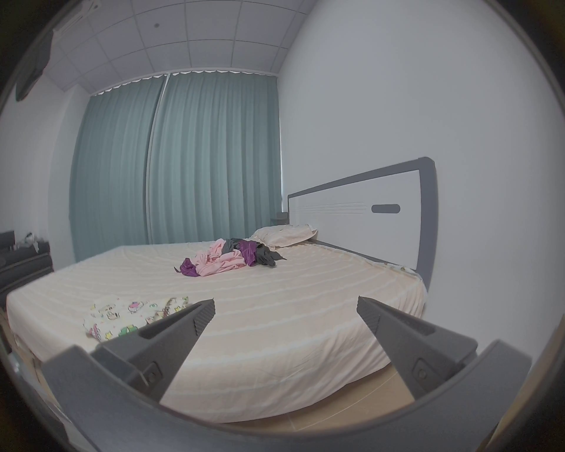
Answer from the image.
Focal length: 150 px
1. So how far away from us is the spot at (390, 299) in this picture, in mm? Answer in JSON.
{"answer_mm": 375}
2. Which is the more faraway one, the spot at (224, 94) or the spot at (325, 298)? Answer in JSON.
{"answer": "spot at (224, 94)"}
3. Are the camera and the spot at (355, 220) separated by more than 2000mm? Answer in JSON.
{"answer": false}
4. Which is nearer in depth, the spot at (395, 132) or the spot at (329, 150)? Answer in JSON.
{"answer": "spot at (395, 132)"}
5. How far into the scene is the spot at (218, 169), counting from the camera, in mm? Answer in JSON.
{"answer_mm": 1756}
